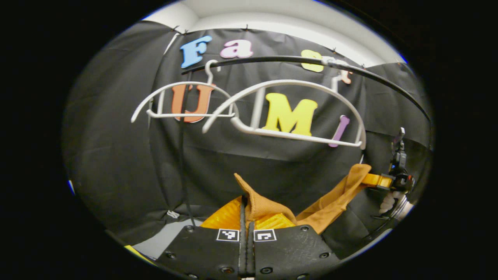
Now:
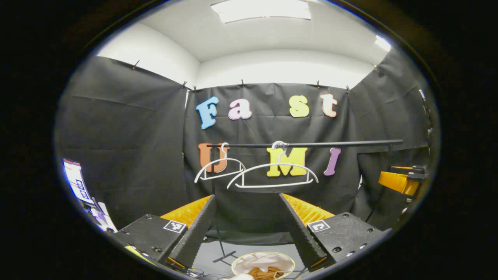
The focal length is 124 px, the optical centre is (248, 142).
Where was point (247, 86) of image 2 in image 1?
[252, 30]
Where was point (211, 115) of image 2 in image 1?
[198, 52]
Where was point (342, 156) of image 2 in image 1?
[349, 129]
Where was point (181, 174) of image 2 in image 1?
[145, 127]
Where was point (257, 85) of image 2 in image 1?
[265, 32]
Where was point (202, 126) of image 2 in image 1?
[183, 65]
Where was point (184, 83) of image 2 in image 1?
[175, 27]
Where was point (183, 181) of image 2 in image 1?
[146, 137]
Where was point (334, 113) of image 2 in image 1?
[348, 80]
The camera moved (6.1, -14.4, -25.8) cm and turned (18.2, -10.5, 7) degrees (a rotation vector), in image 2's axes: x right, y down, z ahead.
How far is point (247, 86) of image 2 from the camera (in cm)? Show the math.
In image 1: (252, 30)
Lens distortion: too large to triangulate
Estimated depth: about 106.2 cm
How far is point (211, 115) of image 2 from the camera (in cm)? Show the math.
In image 1: (198, 52)
Lens distortion: too large to triangulate
Estimated depth: about 106.8 cm
